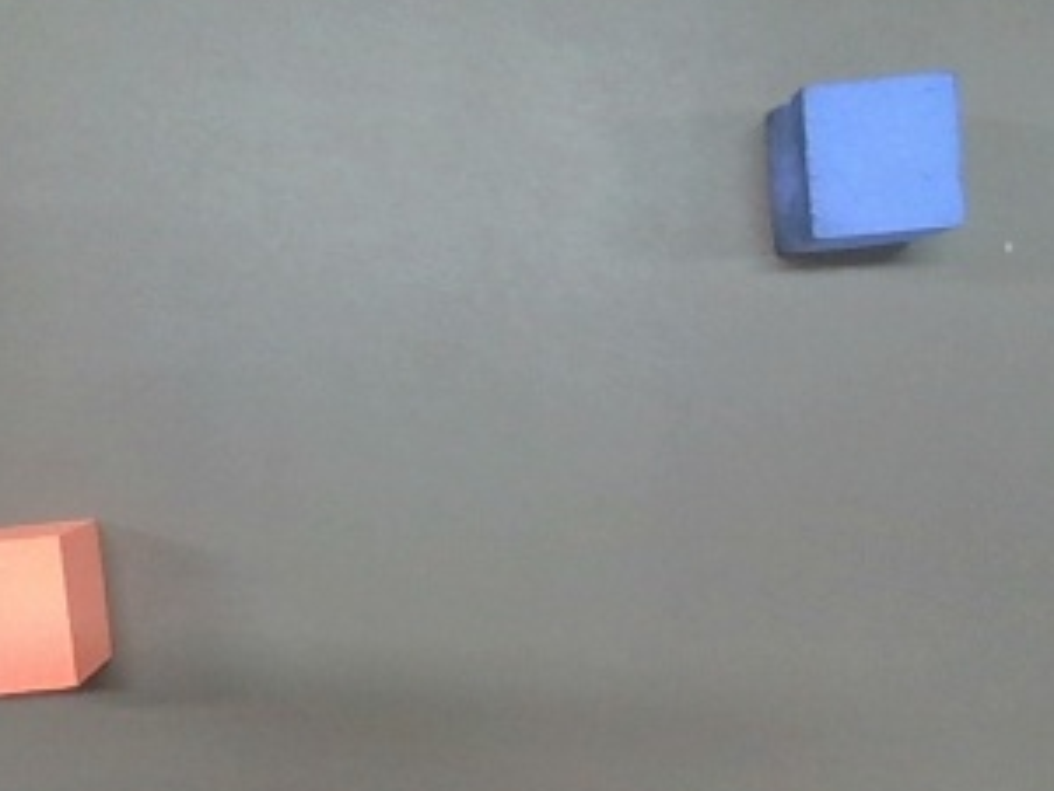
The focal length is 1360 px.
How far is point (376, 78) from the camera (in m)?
0.575
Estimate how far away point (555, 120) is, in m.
0.576
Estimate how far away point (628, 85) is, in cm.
57.4
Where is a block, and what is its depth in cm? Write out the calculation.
Position in the image: (8, 596)
Edge pixels: (6, 530), (22, 691)
Size in the image = √((22 - 6)² + (691 - 530)²) = 162 px
Actual size ≈ 6.5 cm
Distance = focal length × actual size / size in the image = 1360 × 6.5 / 162 = 54.6 cm
